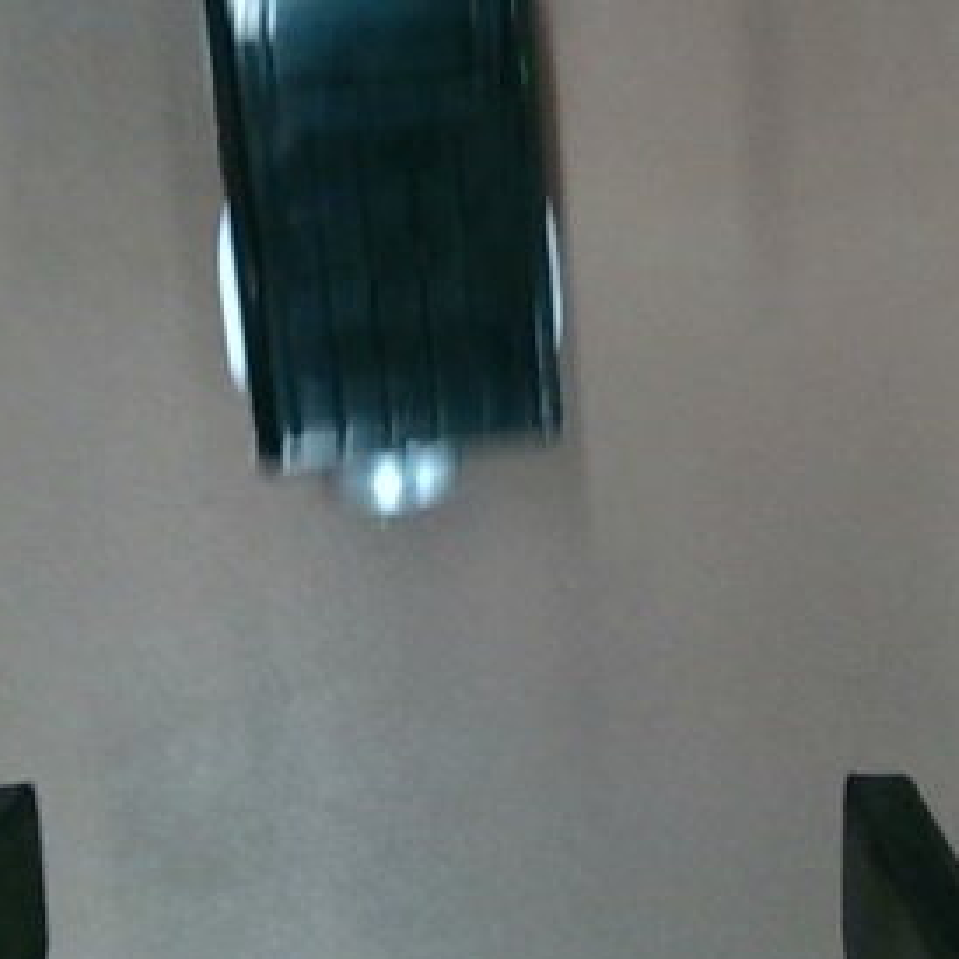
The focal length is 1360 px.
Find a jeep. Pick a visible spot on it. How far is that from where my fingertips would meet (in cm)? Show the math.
Where the fingertips would meet: pixel (450, 808), depth ≈ 16.4 cm
Jeep: pixel (365, 138), depth ≈ 20.0 cm
Ahead = object depth − fingertip depth = 20.0 − 16.4 = 3.6 cm
Right of the fingertips ≈ -1.5 cm
Down from the fingertips ≈ -8.5 cm
Total distance = √(ahead² + right² + down²) = √(3.6² + (-1.5)² + (-8.5)²) = 9.4 cm
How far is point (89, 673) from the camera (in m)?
0.239
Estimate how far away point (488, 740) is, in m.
0.251
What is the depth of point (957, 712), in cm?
26.3
